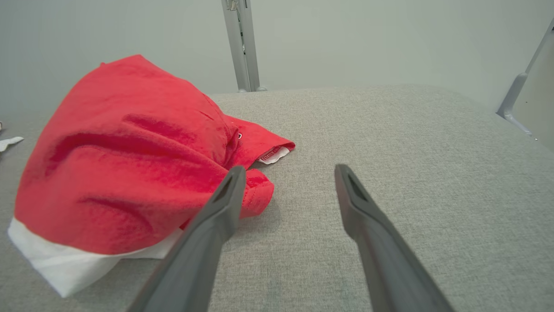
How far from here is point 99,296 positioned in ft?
0.493

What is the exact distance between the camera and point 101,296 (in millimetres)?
150

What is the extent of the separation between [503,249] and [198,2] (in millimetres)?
744

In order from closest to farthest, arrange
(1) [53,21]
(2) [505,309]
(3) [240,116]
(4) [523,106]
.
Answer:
1. (2) [505,309]
2. (3) [240,116]
3. (1) [53,21]
4. (4) [523,106]

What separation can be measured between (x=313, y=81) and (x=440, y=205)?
627 millimetres

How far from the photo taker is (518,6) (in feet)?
2.111

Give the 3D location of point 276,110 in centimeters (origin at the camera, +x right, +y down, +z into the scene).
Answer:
(-0.1, -6.7, 33.4)

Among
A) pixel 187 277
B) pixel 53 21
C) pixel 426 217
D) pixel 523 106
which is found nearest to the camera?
pixel 187 277

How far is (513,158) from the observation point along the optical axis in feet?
0.779

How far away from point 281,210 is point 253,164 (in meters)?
0.064

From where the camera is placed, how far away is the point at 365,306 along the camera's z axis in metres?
0.139

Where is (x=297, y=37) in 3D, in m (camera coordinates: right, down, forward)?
(0.062, -0.351, 0.665)

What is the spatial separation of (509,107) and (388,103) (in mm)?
948

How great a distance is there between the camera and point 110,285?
15.5 centimetres

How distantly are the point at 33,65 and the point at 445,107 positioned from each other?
1.035m

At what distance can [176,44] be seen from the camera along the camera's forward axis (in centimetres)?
64.4

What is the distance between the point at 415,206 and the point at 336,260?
0.089 m

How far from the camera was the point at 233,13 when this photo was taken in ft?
2.009

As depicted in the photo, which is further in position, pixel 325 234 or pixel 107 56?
pixel 107 56

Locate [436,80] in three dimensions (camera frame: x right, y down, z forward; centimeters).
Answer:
(56.4, -26.8, 77.5)

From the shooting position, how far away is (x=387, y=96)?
14.21 inches

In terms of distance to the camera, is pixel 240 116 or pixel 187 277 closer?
pixel 187 277

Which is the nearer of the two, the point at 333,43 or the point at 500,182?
the point at 500,182
